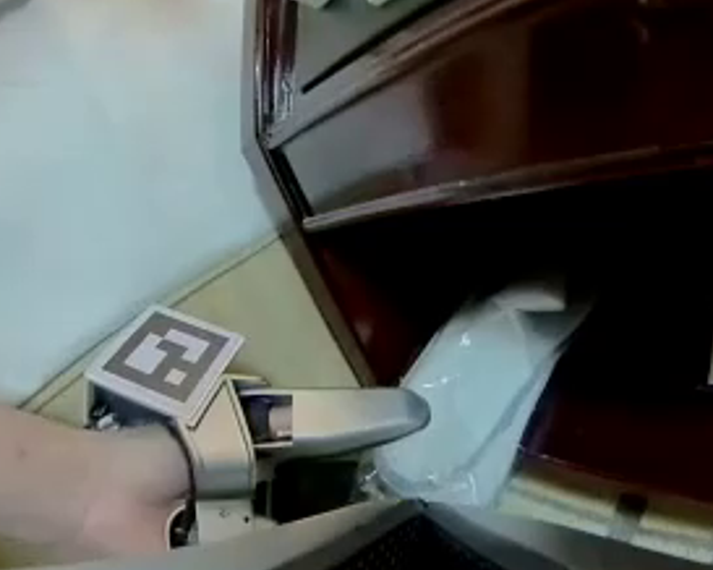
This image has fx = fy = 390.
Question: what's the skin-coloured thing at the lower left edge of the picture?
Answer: part of a person's hand or arm

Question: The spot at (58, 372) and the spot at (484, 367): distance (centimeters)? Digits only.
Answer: 29.4

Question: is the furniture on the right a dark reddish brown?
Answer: yes, dark reddish brown

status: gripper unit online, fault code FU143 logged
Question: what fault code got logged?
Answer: the logged fault code is FU143.

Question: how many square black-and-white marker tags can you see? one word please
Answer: one

